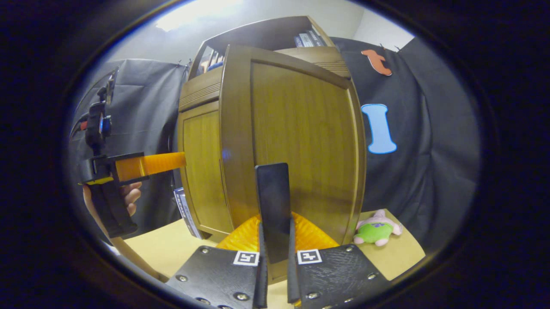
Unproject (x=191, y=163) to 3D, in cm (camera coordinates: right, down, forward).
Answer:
(-27.9, 2.0, 39.4)

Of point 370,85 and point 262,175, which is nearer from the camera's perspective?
point 262,175

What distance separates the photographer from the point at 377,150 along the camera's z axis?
22.49 inches

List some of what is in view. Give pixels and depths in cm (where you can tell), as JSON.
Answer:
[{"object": "shoe cabinet", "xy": [202, 150], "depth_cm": 37.5}, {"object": "light table", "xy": [163, 249]}]

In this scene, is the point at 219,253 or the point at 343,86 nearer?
the point at 219,253

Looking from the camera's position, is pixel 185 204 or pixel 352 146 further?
pixel 185 204

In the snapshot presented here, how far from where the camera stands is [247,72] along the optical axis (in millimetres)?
142

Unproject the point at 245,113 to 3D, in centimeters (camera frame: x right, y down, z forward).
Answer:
(-3.5, -5.7, 14.7)

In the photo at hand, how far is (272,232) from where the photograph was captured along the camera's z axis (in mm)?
117

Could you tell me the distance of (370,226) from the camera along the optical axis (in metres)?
0.364

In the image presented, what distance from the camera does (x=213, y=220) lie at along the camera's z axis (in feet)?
1.341

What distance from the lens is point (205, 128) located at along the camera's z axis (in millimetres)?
364

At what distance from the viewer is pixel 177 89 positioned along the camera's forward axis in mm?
641

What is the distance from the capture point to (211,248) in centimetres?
6.4

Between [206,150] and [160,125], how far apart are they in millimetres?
692

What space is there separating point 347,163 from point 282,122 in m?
0.172

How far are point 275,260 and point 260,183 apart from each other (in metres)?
0.106

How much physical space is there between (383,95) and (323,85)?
0.671 m
